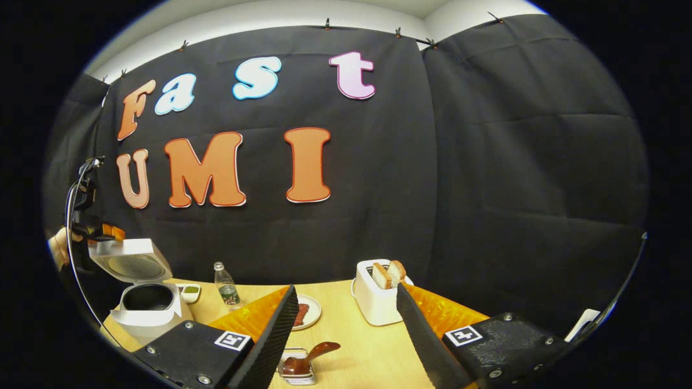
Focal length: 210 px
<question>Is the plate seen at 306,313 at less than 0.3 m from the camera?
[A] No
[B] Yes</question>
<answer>A</answer>
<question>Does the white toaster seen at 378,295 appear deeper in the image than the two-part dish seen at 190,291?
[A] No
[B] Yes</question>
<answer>A</answer>
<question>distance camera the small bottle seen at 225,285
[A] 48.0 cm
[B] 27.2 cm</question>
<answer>A</answer>
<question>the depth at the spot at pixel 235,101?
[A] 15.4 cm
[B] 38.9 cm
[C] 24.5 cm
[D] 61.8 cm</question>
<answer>D</answer>
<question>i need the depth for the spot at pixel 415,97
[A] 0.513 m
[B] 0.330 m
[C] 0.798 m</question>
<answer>C</answer>
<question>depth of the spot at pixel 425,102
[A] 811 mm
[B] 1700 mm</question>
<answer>A</answer>
